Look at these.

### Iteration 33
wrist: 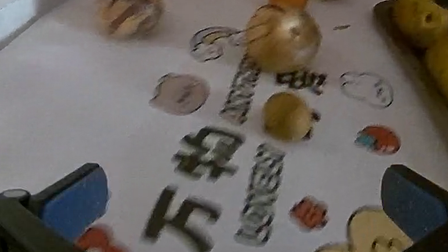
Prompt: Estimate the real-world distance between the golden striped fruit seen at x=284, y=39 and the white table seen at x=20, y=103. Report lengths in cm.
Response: Approximately 17.0 centimeters.

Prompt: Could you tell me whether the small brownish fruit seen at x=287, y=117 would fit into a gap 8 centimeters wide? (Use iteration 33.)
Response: Yes.


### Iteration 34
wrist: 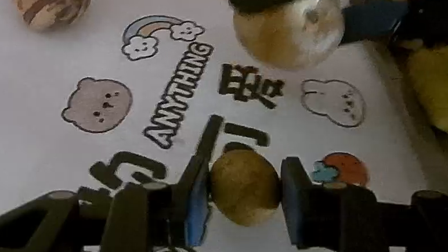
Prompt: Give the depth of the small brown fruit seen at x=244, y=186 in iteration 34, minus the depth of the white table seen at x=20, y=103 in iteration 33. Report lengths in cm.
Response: -10.5 centimeters.

